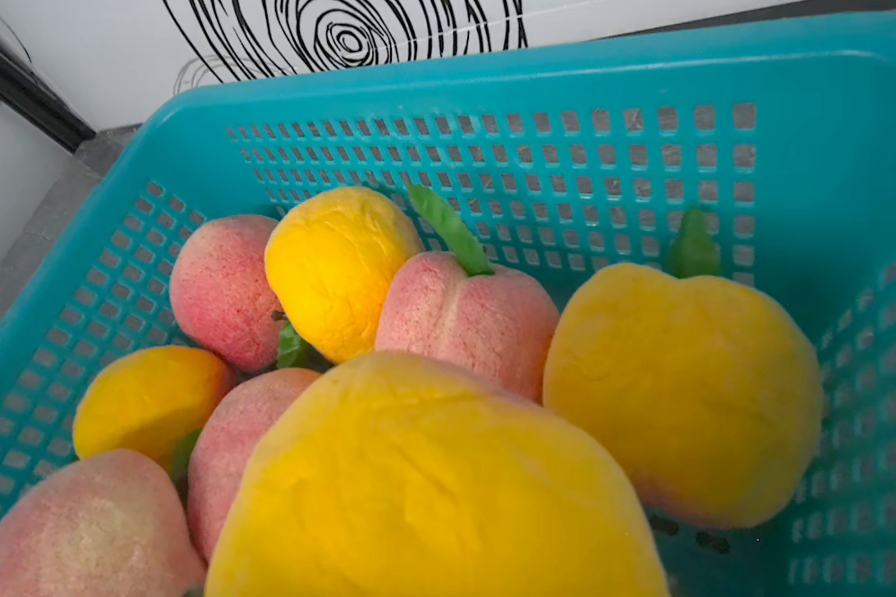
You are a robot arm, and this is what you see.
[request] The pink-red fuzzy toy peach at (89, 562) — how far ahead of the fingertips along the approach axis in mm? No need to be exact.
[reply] 51 mm
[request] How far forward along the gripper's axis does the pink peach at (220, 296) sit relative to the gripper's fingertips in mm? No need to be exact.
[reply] 160 mm
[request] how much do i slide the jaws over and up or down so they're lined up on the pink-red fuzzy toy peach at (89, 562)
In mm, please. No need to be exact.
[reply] Left 114 mm and down 75 mm
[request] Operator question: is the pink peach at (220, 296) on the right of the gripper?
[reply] No
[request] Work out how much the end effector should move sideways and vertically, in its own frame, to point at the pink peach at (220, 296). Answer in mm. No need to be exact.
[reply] Left 106 mm and down 51 mm
